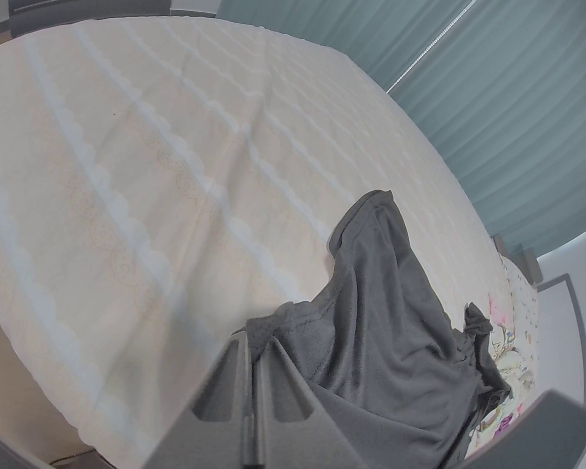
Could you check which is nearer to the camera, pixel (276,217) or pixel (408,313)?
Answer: pixel (276,217)
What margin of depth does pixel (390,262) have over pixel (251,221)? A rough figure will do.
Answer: 8 cm
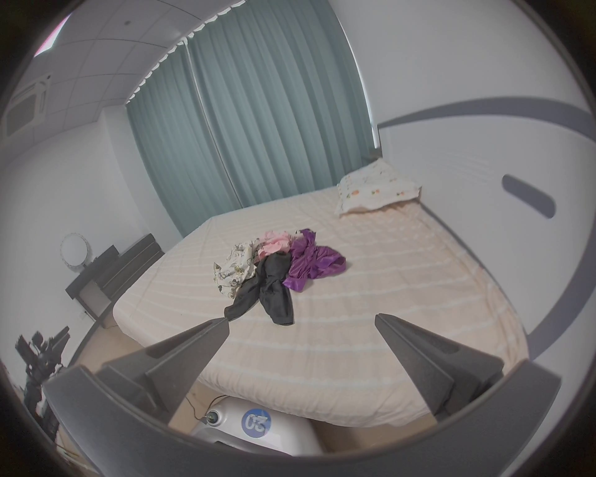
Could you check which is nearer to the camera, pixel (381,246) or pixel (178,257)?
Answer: pixel (381,246)
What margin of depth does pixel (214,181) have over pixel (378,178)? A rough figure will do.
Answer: 108 cm
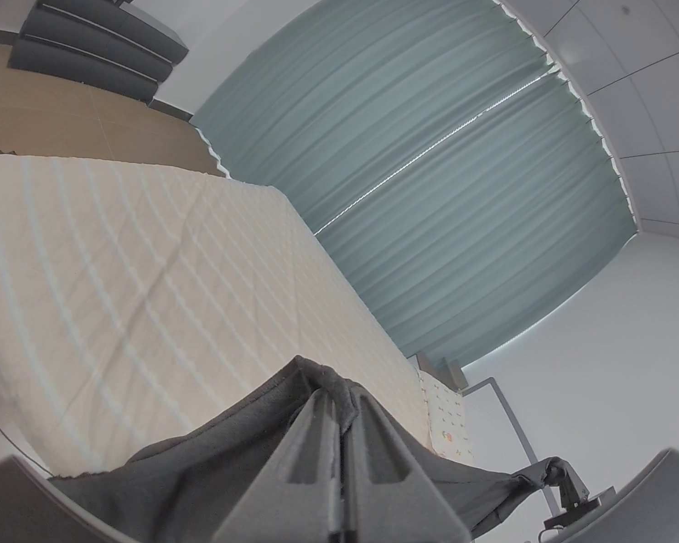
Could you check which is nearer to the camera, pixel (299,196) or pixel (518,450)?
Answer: pixel (518,450)
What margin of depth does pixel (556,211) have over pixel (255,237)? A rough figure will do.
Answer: 57 cm
